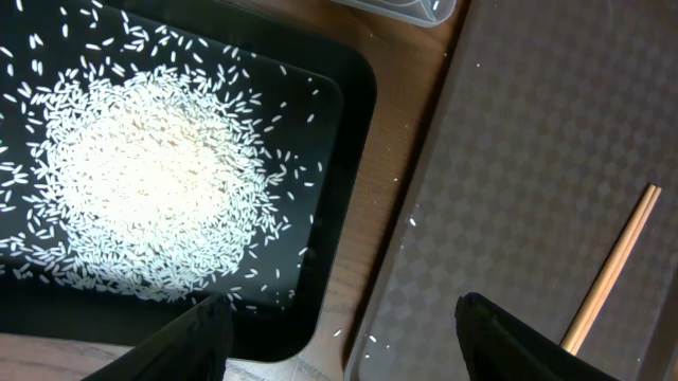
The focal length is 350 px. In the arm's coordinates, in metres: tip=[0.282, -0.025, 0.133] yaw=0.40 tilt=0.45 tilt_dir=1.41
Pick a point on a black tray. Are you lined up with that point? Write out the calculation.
Black tray: at (46, 311)
Going straight down, the gripper lands at: (288, 225)
Gap right in the picture: about -0.138 m
Gap up in the picture: about -0.044 m
Picture right, in the arm's axes = (cos(yaw), sin(yaw)) = (cos(0.40), sin(0.40)) = (0.921, 0.389)
Picture up, in the arm's axes = (-sin(yaw), cos(yaw)) = (-0.389, 0.921)
Move = gap right * picture right + gap up * picture up = -0.138 * (0.921, 0.389) + (-0.044) * (-0.389, 0.921) = (-0.110, -0.094) m
Goal = tip + move = (0.282, -0.025) + (-0.110, -0.094) = (0.172, -0.119) m
Length of the move = sqrt((-0.110)^2 + (-0.094)^2) = 0.145 m
Lined up (within 0.02 m)? 0.145 >= 0.02, so no
